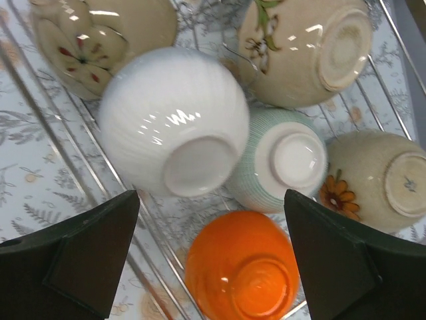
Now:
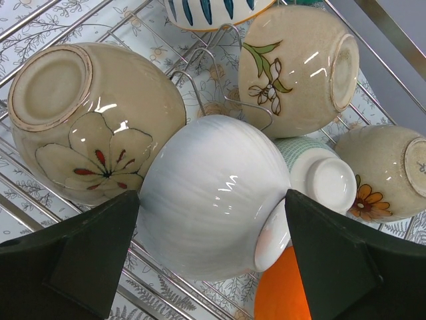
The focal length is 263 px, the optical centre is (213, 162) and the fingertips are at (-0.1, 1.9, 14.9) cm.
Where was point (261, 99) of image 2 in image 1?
[253, 53]
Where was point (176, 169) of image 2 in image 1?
[132, 75]
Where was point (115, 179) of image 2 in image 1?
[89, 69]
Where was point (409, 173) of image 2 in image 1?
[389, 182]
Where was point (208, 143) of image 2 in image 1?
[168, 62]
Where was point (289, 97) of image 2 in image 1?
[277, 56]
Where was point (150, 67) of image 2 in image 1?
out of view
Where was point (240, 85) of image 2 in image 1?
[240, 36]
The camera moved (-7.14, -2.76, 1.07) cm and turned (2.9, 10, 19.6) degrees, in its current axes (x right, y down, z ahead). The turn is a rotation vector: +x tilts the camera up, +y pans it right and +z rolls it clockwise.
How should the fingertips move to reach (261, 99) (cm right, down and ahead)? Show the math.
Same point in image 1: (253, 53)
Lens distortion: small
With the camera's turn undone = (253, 53) rotated by (-2.9, -10, -19.6) degrees = (172, 69)
Disparity in x = 172 - 261 = -89 px
Pixels from centre = 172 - 213 = -41 px
Depth = (focal length * move right - pixels from centre * move ahead) / disparity = (263 * (-7.14) - (-41) * 1.07) / (-89) = (-1877.82 - (-43.87)) / (-89) = -1833.95 / (-89) = 20.6 cm
Right of the camera = (x - centre x) * depth / focal length = (261 - 213) * 20.6 / 263 = 3.8 cm
Down from the camera = (y - centre y) * depth / focal length = (99 - 162) * 20.6 / 263 = -4.9 cm
From the fingertips = (right, down, depth) - fingertips = (3.8, -4.9, 20.6) - (-0.1, 1.9, 14.9) = (3.9, -6.8, 5.7) cm
Is that point where the fingertips would close? no
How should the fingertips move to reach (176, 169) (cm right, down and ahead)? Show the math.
Same point in image 1: (132, 75)
Lens distortion: small
With the camera's turn undone = (132, 75) rotated by (-2.9, -10, -19.6) degrees = (56, 125)
Disparity in x = 56 - 176 = -120 px
Pixels from centre = 56 - 213 = -157 px
Depth = (focal length * move right - pixels from centre * move ahead) / disparity = (263 * (-7.14) - (-157) * 1.07) / (-120) = (-1877.82 - (-167.99)) / (-120) = -1709.83 / (-120) = 14.2 cm
Right of the camera = (x - centre x) * depth / focal length = (176 - 213) * 14.2 / 263 = -2.0 cm
Down from the camera = (y - centre y) * depth / focal length = (169 - 162) * 14.2 / 263 = 0.4 cm
From the fingertips = (right, down, depth) - fingertips = (-2.0, 0.4, 14.2) - (-0.1, 1.9, 14.9) = (-1.9, -1.5, -0.7) cm
Is that point where the fingertips would close? maybe
